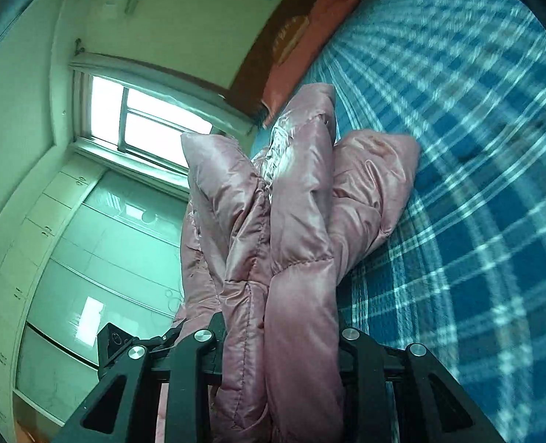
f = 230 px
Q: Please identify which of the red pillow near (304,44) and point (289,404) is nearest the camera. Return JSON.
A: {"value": "point (289,404)"}
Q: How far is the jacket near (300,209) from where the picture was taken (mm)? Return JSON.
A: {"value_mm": 98}
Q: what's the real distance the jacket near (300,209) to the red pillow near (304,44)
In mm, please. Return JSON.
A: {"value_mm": 1241}
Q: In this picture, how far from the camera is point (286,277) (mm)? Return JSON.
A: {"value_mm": 89}
